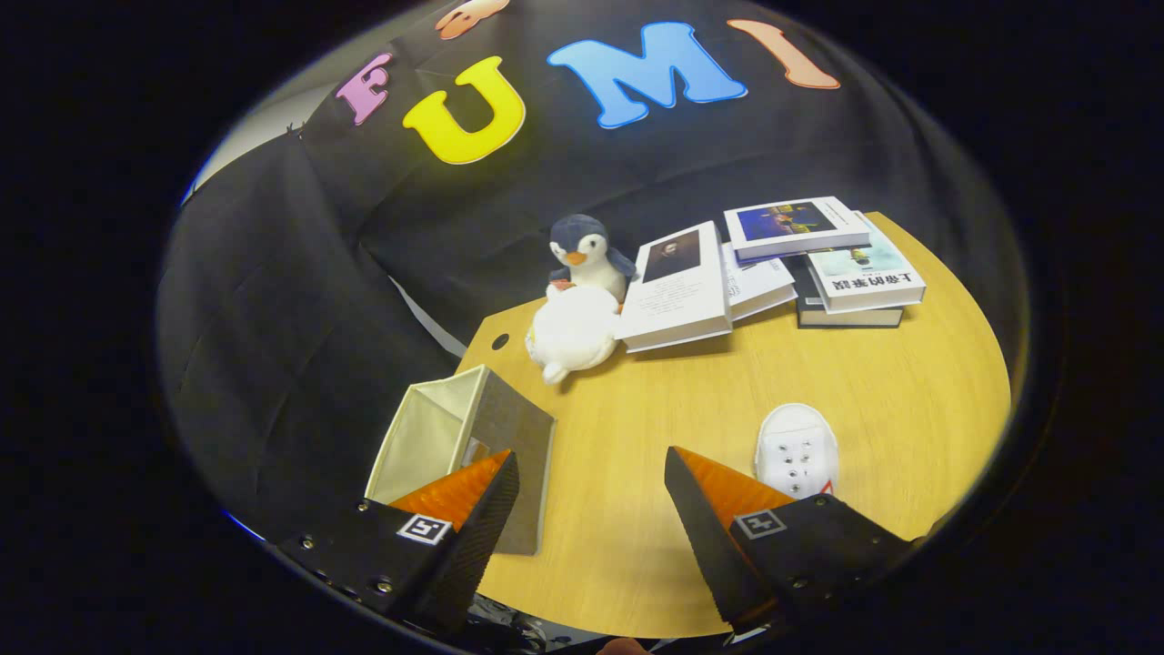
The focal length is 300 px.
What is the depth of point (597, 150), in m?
0.522
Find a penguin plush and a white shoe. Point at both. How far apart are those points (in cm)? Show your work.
Penguin plush: at (596, 262), depth ~ 49.6 cm
White shoe: at (794, 462), depth ~ 21.0 cm
Offset in the image plane ~ 33.8 cm
Depth offset = 49.6 - 21.0 = 28.6 cm
Total distance = sqrt(offset in the image plane**2 + depth offset**2) = sqrt(33.8**2 + 28.6**2) = 44.3 cm
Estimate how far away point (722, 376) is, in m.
0.364
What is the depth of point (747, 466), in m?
0.263
